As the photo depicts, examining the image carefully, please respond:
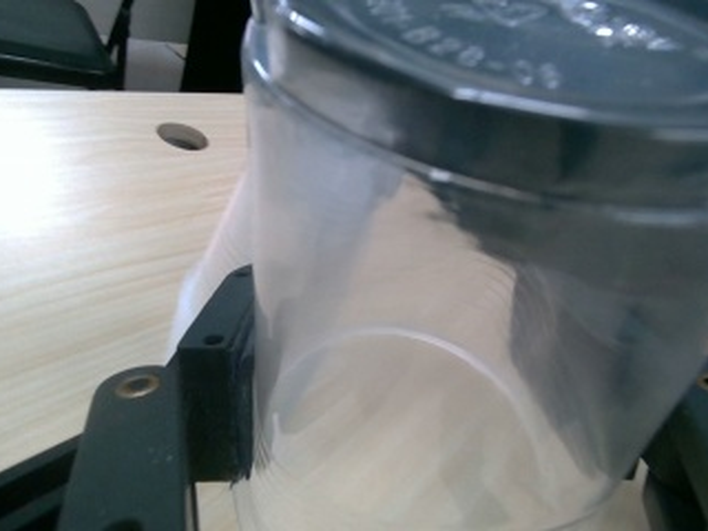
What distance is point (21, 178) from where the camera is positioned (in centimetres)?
33.9

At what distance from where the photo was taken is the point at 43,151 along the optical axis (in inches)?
14.55

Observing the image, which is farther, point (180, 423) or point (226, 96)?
point (226, 96)

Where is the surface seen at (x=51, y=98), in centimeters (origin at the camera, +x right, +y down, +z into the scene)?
(-27.1, -15.0, 42.8)

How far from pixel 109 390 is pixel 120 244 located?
296 millimetres

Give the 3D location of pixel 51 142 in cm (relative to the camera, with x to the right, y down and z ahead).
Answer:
(-24.2, -9.9, 38.2)

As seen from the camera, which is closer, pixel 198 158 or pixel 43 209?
pixel 43 209

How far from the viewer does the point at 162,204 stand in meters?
0.38

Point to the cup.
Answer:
(501, 332)

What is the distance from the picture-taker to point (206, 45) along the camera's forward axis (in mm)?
1400

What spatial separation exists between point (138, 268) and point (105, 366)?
8.2cm

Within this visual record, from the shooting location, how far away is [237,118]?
0.55m

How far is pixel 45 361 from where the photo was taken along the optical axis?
250mm

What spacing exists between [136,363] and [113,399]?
232mm

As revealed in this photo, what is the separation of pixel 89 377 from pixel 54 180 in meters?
0.18

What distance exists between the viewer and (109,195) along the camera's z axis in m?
0.36

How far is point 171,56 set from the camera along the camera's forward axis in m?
1.81
